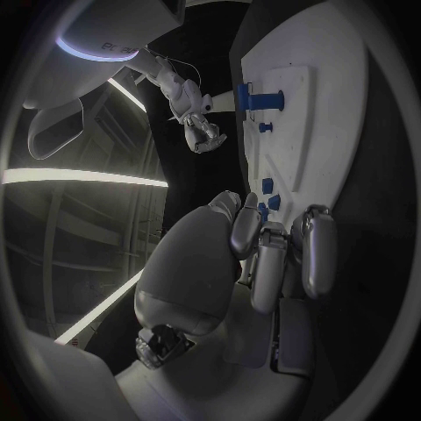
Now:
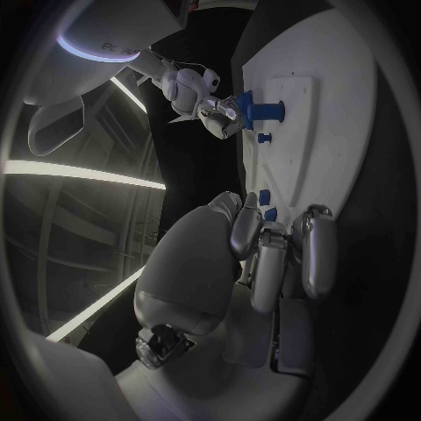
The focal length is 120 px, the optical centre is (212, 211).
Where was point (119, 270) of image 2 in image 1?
[124, 269]
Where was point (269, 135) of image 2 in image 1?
[270, 124]
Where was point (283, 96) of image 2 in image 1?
[282, 85]
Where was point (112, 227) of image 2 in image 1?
[116, 227]
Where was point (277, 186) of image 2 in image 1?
[279, 173]
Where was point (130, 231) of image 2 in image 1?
[134, 230]
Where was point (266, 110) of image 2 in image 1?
[266, 101]
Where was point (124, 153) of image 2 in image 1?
[124, 153]
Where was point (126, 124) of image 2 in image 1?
[126, 125]
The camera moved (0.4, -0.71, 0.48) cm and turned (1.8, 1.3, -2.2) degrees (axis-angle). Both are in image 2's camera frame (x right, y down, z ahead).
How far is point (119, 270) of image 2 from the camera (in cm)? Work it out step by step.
In image 1: (124, 269)
Lens distortion: too large to triangulate
Depth by eye ~ 190.2 cm
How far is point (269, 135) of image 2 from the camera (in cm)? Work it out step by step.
In image 1: (270, 124)
Lens distortion: too large to triangulate
Depth by eye ~ 15.6 cm
